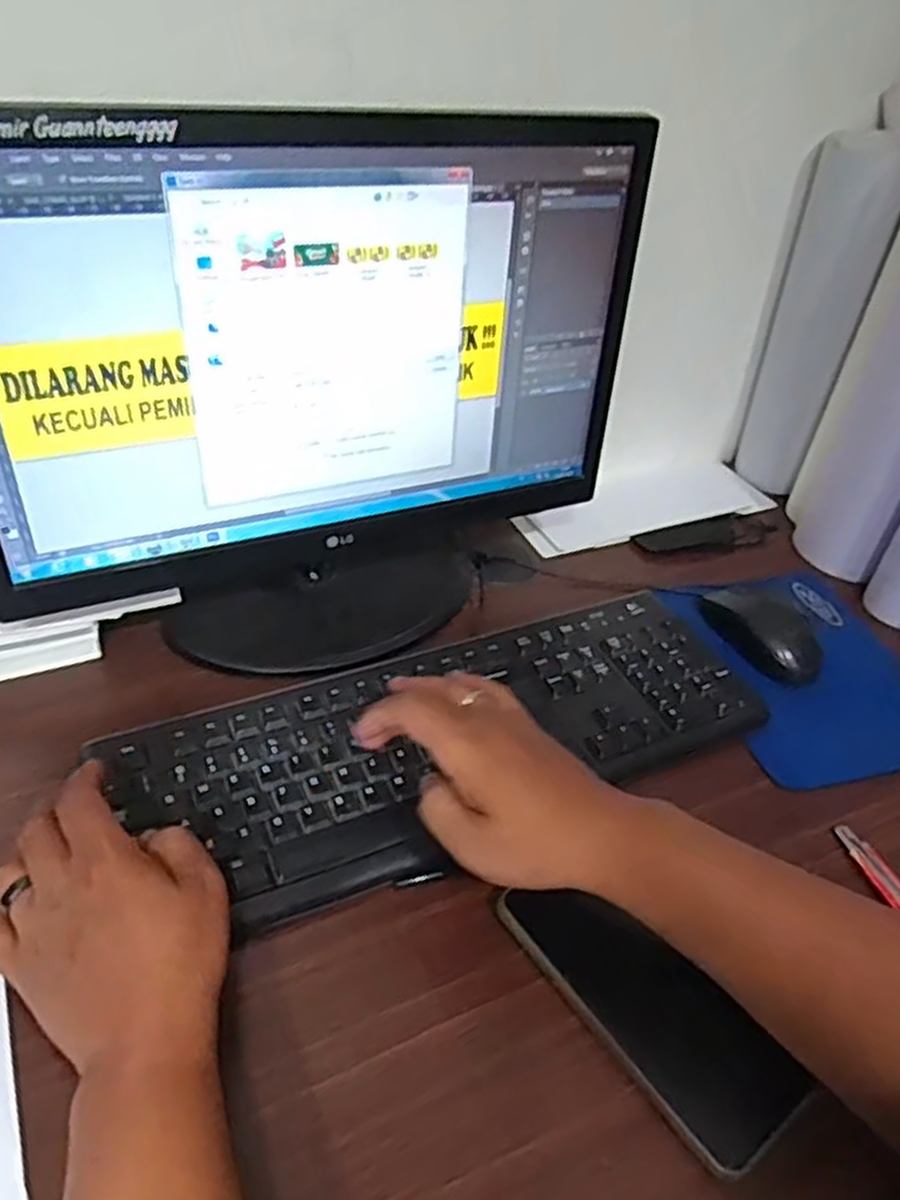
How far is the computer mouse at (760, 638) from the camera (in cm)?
65.7
